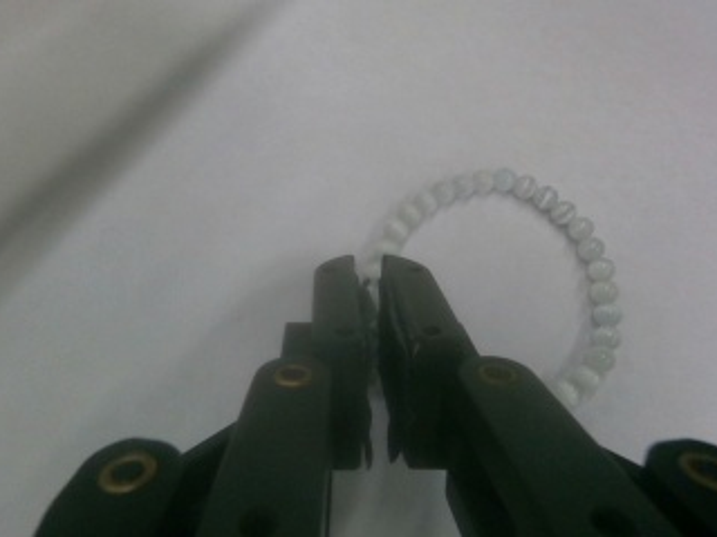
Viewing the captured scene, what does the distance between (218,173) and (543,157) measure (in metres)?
0.089

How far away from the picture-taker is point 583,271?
0.419 ft

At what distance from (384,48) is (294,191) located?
0.058 metres

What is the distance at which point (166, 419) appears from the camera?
99 mm

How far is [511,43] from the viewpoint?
156mm

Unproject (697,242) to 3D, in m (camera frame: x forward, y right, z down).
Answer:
(0.136, 0.090, -0.007)

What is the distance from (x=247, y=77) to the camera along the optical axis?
0.446 feet

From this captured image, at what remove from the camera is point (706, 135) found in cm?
15.2

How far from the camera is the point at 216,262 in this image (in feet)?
0.373

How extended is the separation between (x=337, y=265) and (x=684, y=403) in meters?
0.088

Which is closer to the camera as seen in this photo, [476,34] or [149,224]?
[149,224]

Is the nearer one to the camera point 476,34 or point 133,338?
point 133,338

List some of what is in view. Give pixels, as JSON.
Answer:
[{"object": "bracelet", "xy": [565, 213]}]

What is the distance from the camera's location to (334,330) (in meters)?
0.076

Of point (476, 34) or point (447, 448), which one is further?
point (476, 34)

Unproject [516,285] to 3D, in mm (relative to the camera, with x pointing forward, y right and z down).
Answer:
(123, 39, 4)

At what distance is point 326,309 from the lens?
8.1 cm

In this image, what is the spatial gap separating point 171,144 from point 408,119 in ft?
0.214
